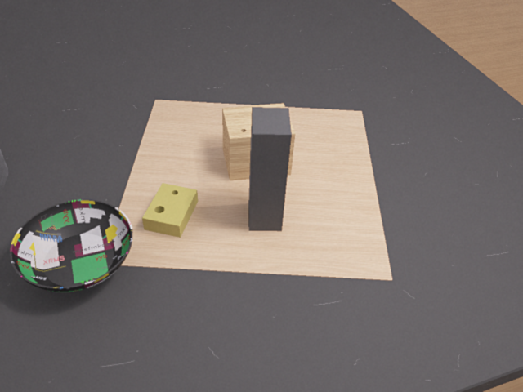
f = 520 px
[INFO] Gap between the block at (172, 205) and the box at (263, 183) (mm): 70
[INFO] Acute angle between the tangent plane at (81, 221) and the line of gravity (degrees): 44
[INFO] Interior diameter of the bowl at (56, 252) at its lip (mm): 133
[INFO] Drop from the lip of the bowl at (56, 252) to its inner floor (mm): 35
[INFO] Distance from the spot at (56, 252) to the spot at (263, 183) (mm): 267
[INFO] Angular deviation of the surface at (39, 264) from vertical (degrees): 51
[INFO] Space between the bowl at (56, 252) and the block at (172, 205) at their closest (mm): 25
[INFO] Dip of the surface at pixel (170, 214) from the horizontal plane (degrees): 0
